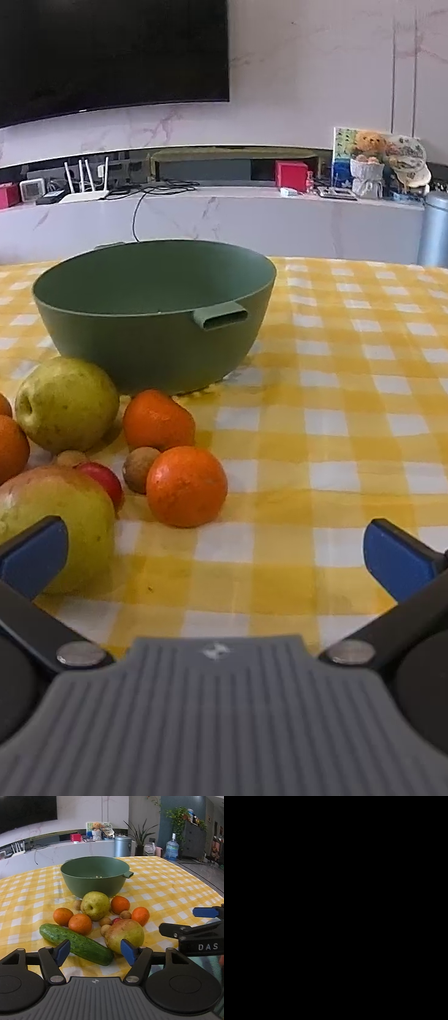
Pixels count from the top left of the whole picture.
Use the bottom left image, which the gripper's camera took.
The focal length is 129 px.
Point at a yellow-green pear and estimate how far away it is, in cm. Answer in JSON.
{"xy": [95, 906], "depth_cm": 25.2}
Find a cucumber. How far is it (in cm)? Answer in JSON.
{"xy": [76, 943], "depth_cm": 20.1}
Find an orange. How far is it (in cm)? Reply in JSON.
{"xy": [120, 904], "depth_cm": 28.4}
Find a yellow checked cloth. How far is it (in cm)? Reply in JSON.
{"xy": [154, 885], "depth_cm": 41.9}
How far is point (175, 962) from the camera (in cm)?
7.8
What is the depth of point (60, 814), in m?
1.409
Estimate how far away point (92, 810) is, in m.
1.510
